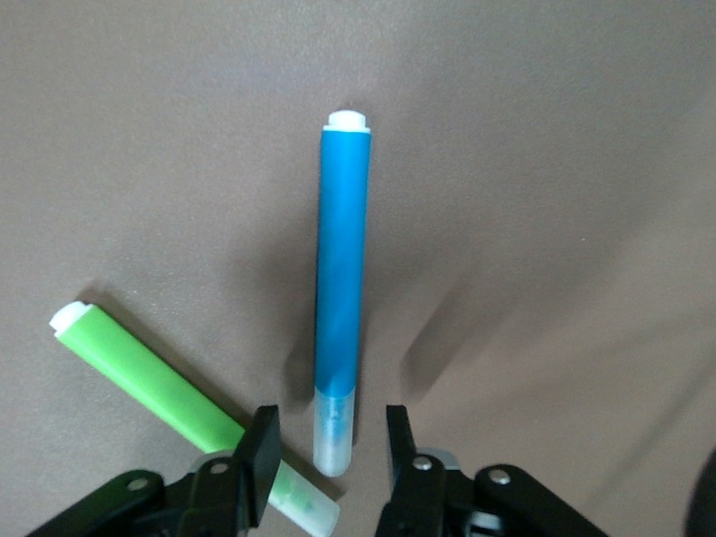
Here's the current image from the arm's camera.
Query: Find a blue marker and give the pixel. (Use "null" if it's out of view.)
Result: (341,319)
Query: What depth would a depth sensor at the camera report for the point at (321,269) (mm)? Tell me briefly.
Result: The camera is 147 mm from the point at (321,269).
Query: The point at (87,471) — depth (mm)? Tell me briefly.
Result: I'd estimate 171 mm.
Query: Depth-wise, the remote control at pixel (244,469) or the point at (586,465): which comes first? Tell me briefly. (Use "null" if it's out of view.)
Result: null
